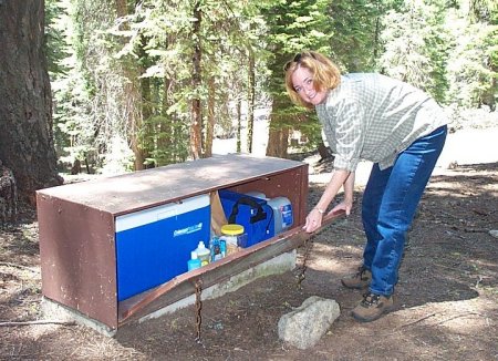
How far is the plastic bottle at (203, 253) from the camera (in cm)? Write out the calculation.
Opposite edges: (199, 241), (208, 263)
True size ≈ 17.2 cm
Size in the image = sqrt((208 - 199)^2 + (263 - 241)^2) = 24 px
Focal length ≈ 520 px
Distance = focal length * true size / size in the image = 520 * 17.2 / 24 = 372.7 cm
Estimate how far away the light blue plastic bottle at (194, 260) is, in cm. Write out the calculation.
Opposite edges: (193, 250), (193, 270)
True size ≈ 13.9 cm
Size in the image = 270 - 250 = 20 px
Distance = focal length * true size / size in the image = 520 * 13.9 / 20 = 361.4 cm
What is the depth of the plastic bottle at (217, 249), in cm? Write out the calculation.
Opposite edges: (217, 236), (218, 260)
True size ≈ 18.3 cm
Size in the image = sqrt((218 - 217)^2 + (260 - 236)^2) = 24 px
Distance = focal length * true size / size in the image = 520 * 18.3 / 24 = 396.5 cm
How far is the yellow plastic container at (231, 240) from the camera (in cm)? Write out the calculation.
Opposite edges: (228, 223), (228, 255)
True size ≈ 24.9 cm
Size in the image = 255 - 223 = 32 px
Distance = focal length * true size / size in the image = 520 * 24.9 / 32 = 404.6 cm
